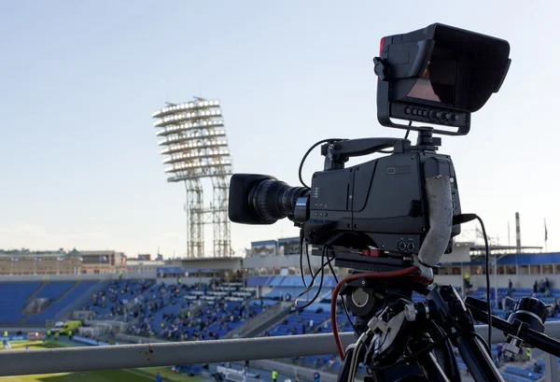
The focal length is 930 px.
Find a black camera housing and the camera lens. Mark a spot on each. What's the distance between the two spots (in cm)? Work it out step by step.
Black camera housing: at (394, 180), depth ~ 195.8 cm
Camera lens: at (274, 199), depth ~ 236.6 cm
Offset across the image ~ 25.9 cm
Depth offset = 236.6 - 195.8 = 40.8 cm
Total distance = sqrt(offset across the image**2 + depth offset**2) = sqrt(25.9**2 + 40.8**2) = 48.3 cm
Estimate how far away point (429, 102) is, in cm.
207.6
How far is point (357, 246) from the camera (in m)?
2.099
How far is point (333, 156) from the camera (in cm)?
220.4
